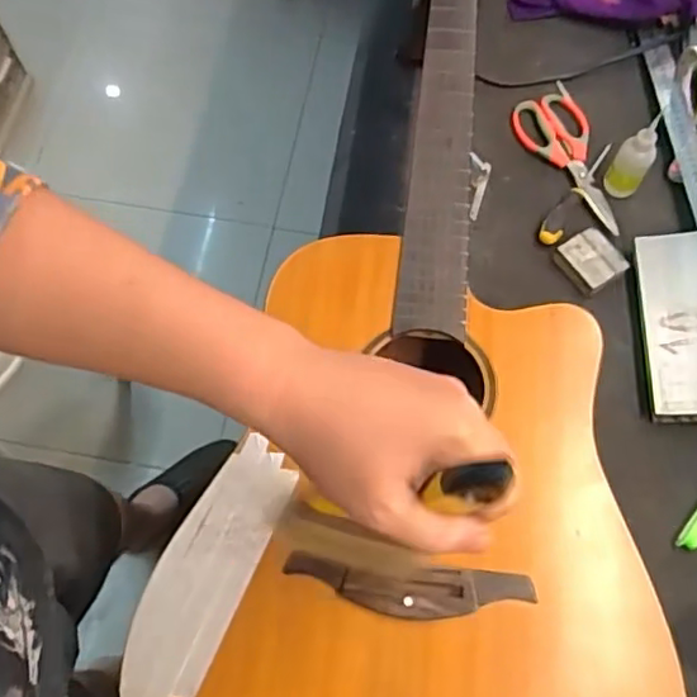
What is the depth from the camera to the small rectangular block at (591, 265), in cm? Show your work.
Edge pixels: (569, 238), (610, 282)
True size parallel to the image plane ≈ 6.3 cm
Apparent size = √((610 − 569)² + (282 − 238)²) = 60 px
Focal length ≈ 720 px
Depth = focal length × true size ÷ apparent size = 720 × 6.3 ÷ 60 = 75.6 cm
